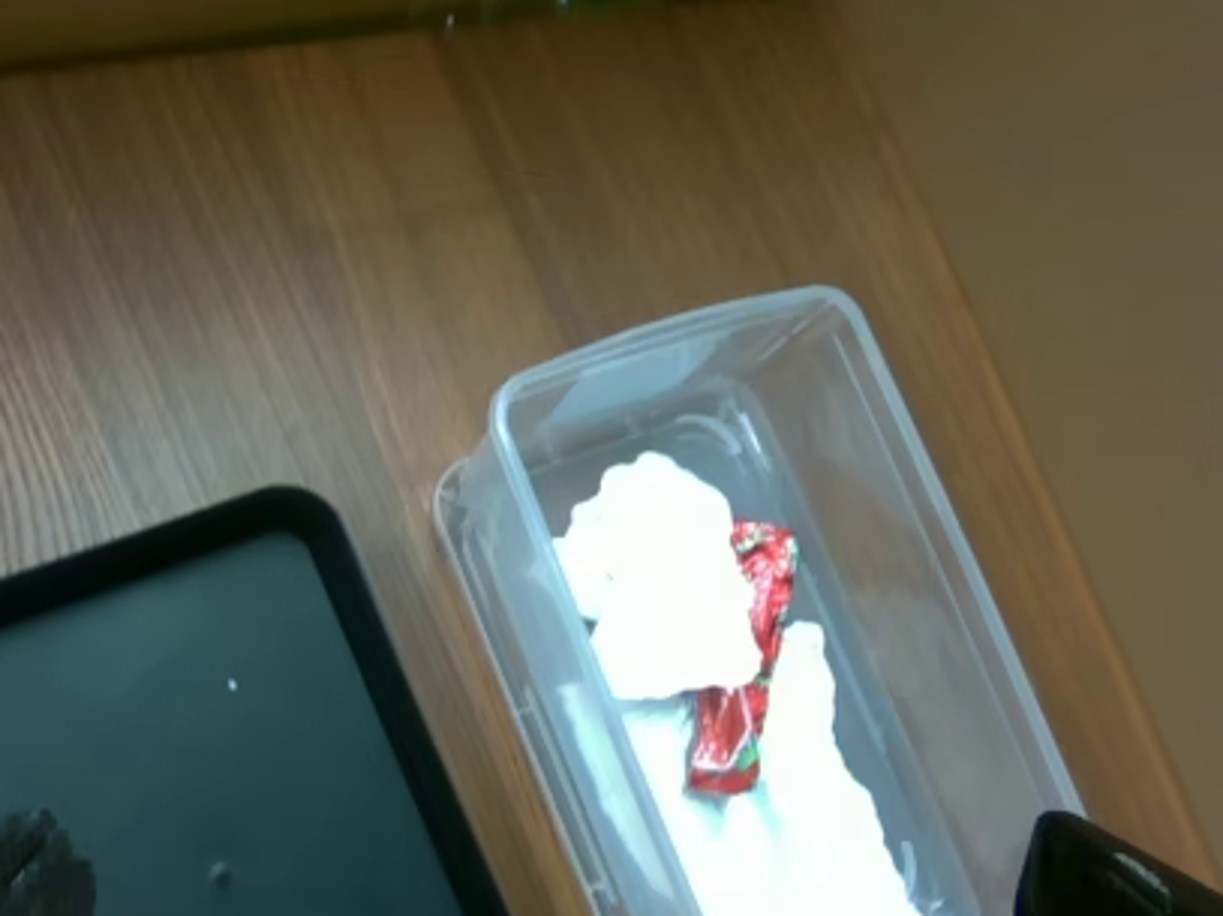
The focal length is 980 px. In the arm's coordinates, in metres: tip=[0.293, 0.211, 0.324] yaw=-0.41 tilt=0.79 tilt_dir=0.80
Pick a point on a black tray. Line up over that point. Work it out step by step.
Black tray: pixel (154, 692)
Going straight down, the gripper lands at: (275, 802)
Error right in the image ≈ -0.051 m
Error up in the image ≈ 0.042 m
Image right, in the arm's axes = (cos(yaw), sin(yaw)) = (cos(-0.41), sin(-0.41)) = (0.917, -0.399)
Image up, in the arm's axes = (-sin(yaw), cos(yaw)) = (0.399, 0.917)
Move = error right × image right + error up × image up = -0.051 × (0.917, -0.399) + 0.042 × (0.399, 0.917) = (-0.030, 0.059) m
New position = tip + move = (0.293, 0.211) + (-0.030, 0.059) = (0.263, 0.270) m
Length of the move = √((-0.030)² + 0.059²) = 0.066 m
Already lined up (within 0.02 m)? 0.066 ≥ 0.02, so no
